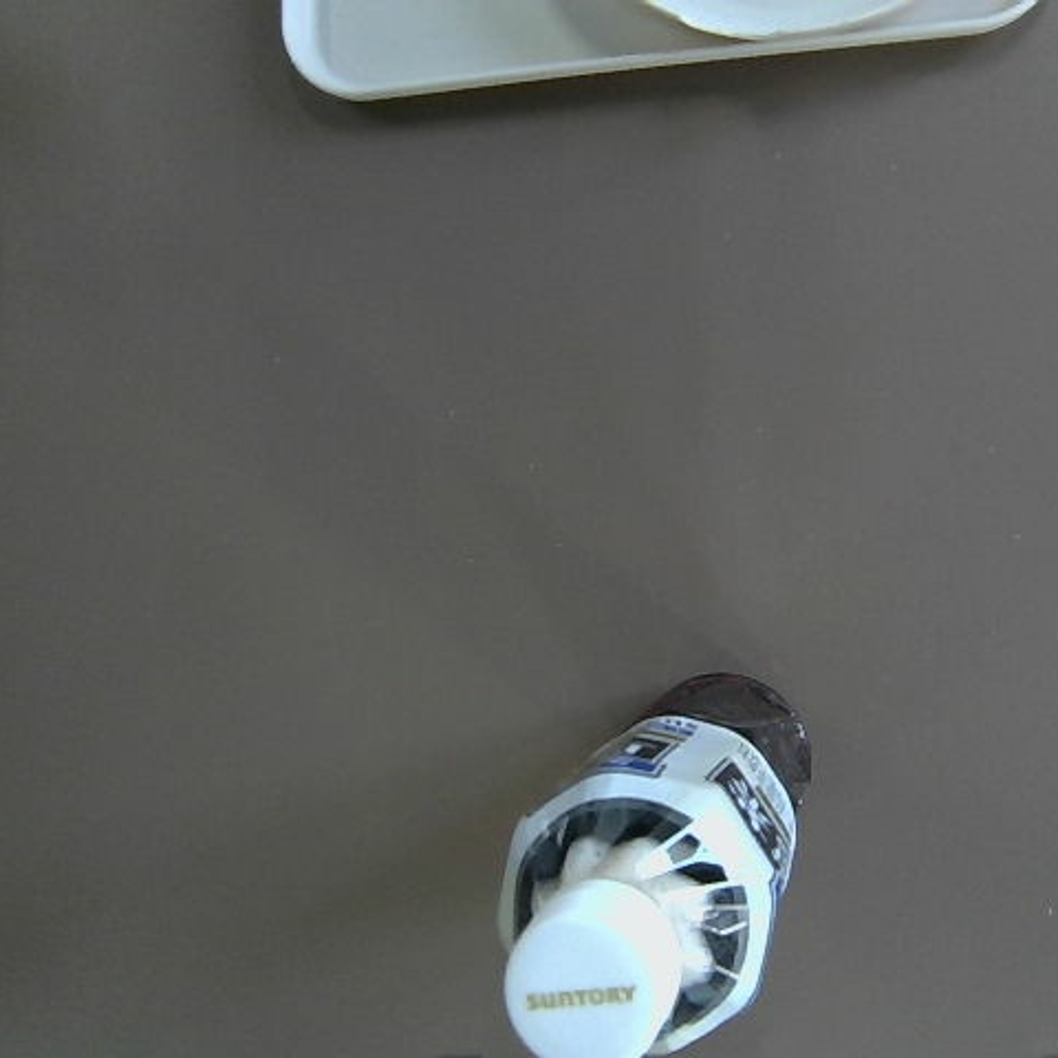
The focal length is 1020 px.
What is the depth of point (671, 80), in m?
0.402
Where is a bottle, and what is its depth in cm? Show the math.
Pixel: (651, 871)
Endpoints: (514, 839), (779, 896)
Apparent size = √((779 − 514)² + (896 − 839)²) = 271 px
Actual size ≈ 6.2 cm
Distance = focal length × actual size ÷ apparent size = 1020 × 6.2 ÷ 271 = 23.3 cm
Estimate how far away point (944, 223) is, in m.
0.381
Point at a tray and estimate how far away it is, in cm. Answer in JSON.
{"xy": [362, 49], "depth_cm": 42.7}
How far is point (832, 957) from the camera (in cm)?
38.2
